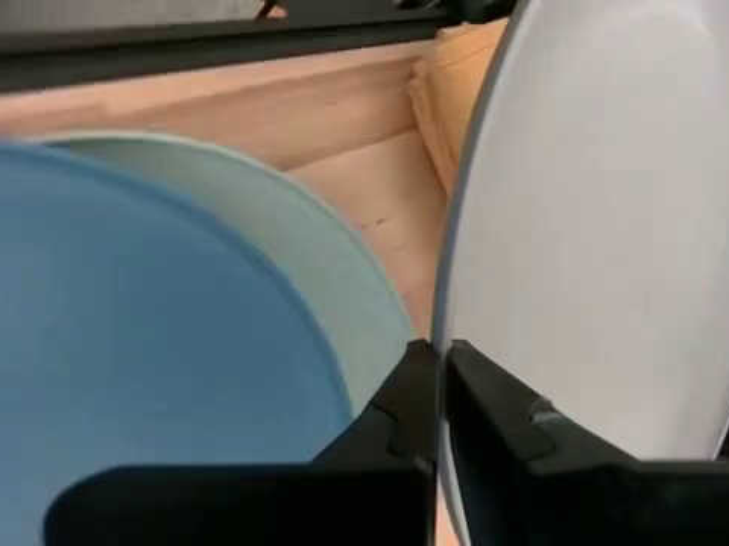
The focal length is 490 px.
So how far away from us is the tan sheet @ column 454, row 91 in this picture?
=> 27.7 centimeters
How far is pixel column 239, row 429 from where the picture was taken?
=> 22.0 centimeters
How far back from the lens is pixel column 518, row 137?
=> 11.8 centimeters
From where this photo was taken, how far away is pixel column 284, row 114?
=> 24.6 centimeters
Checking: how far is pixel column 254, row 307 from my camera right now?
=> 22.8 centimeters
What distance separates pixel column 650, row 108 from the camera?
=> 13.9 centimeters
